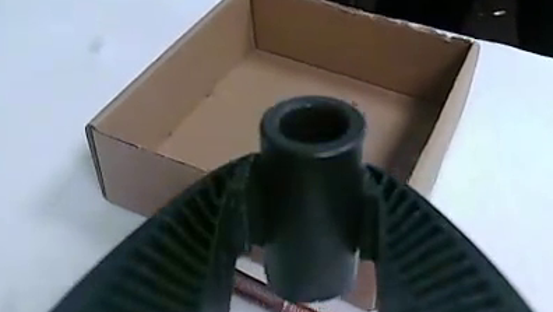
Tell me the width of the black sleeve seen at (312, 200) in the real world. Answer in cm. Number only.

2.5

Which is closer to the camera if you compare the black sleeve seen at (312, 200) and the cardboard box seen at (232, 98)?

black sleeve

Tell me the actual length of the black sleeve seen at (312, 200). Answer in cm. Number only.

4.5

